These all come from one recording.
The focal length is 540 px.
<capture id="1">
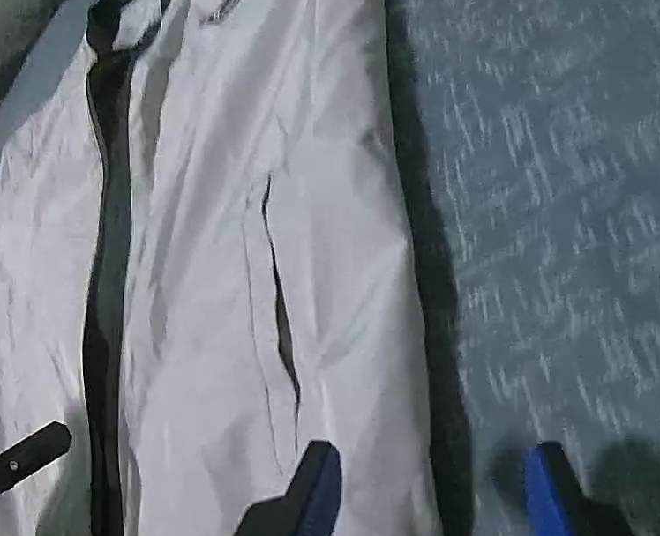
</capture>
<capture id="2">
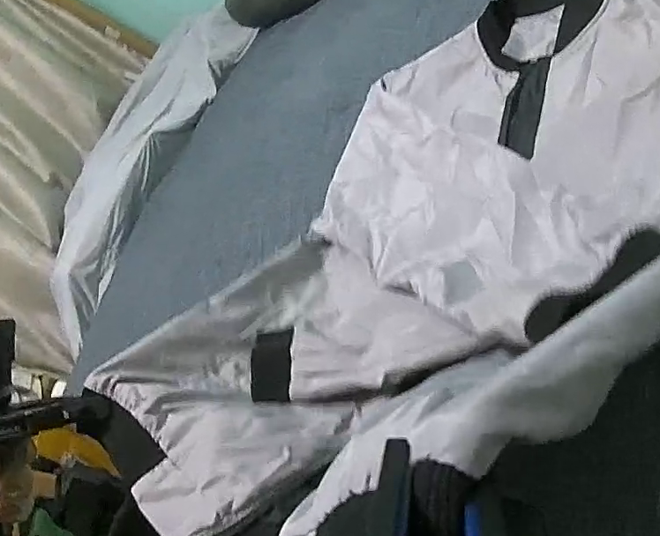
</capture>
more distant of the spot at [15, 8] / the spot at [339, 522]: spot at [15, 8]
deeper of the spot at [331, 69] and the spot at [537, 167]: spot at [331, 69]
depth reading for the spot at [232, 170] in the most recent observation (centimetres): 97
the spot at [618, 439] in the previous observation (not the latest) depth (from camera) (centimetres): 15
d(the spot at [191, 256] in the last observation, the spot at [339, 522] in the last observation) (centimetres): 84
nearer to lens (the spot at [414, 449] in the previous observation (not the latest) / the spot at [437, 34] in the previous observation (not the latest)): spot at [414, 449] in the previous observation (not the latest)
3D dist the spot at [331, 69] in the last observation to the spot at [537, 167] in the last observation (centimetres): 58
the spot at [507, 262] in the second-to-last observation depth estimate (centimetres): 20
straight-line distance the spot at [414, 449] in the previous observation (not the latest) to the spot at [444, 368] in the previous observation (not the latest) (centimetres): 4
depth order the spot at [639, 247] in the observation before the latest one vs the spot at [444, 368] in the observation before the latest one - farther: spot at [444, 368] in the observation before the latest one
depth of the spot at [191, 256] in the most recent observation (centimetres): 90
